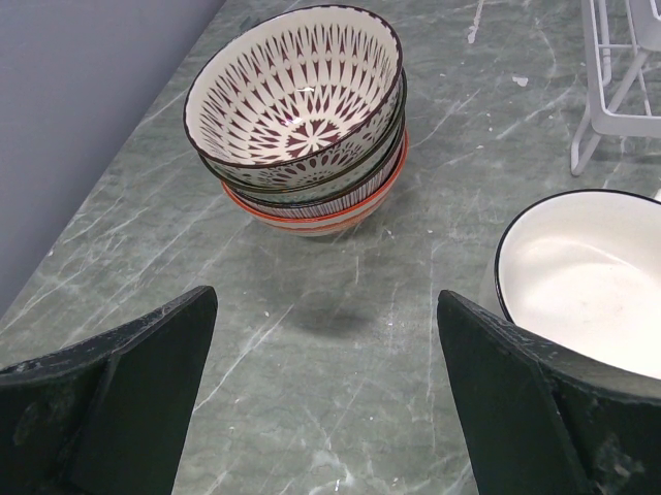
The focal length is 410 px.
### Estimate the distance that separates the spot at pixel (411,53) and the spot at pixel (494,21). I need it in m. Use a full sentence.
The distance from the spot at pixel (411,53) to the spot at pixel (494,21) is 0.087 metres.

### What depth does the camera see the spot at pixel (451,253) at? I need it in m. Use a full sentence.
Seen from the camera, the spot at pixel (451,253) lies at a depth of 0.259 metres.

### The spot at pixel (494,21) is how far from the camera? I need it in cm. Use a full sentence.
The depth of the spot at pixel (494,21) is 37.5 centimetres.

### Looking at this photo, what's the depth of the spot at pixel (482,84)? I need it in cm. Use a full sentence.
Looking through the camera, the spot at pixel (482,84) is about 33.4 centimetres away.

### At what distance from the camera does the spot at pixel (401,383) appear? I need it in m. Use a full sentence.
From where the picture was taken, the spot at pixel (401,383) is about 0.223 metres away.

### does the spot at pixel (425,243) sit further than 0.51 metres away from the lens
No.

